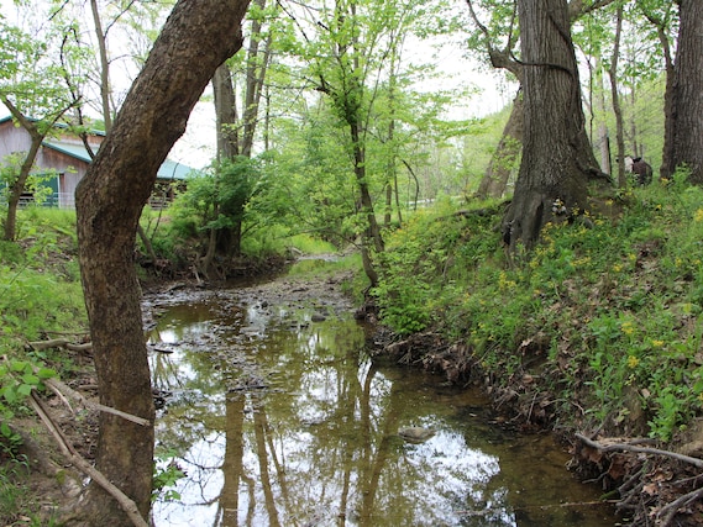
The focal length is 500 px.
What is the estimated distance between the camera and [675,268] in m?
4.88

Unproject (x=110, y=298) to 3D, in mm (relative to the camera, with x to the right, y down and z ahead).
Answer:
(-1442, 207, 2957)

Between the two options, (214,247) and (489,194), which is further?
(214,247)

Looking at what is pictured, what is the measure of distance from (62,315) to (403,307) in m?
5.29

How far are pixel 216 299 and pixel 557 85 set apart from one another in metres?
9.90

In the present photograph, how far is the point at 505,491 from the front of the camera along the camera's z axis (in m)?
4.00

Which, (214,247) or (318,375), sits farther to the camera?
(214,247)

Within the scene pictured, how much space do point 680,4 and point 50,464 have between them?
10.8 meters

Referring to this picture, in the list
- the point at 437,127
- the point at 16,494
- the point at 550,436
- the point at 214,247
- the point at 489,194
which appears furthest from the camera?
the point at 214,247

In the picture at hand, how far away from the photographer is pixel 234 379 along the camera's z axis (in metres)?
6.85

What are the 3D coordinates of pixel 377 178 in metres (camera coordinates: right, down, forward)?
(0.52, -1.70, 9.91)

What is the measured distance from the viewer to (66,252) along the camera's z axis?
527 inches

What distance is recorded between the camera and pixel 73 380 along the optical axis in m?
5.68

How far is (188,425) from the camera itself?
5.34 m

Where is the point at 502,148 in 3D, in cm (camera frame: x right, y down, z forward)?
(351, -267, 1162)

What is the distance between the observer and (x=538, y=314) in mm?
5717

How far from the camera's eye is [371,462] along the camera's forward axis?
14.9 feet

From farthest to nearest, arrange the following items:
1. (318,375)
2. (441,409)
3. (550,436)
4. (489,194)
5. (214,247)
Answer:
(214,247) → (489,194) → (318,375) → (441,409) → (550,436)

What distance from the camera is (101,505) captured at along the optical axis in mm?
3046

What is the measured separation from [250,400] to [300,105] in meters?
9.19

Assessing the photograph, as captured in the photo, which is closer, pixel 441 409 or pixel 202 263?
pixel 441 409

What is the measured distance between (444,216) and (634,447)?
770cm

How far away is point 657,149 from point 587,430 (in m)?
36.7
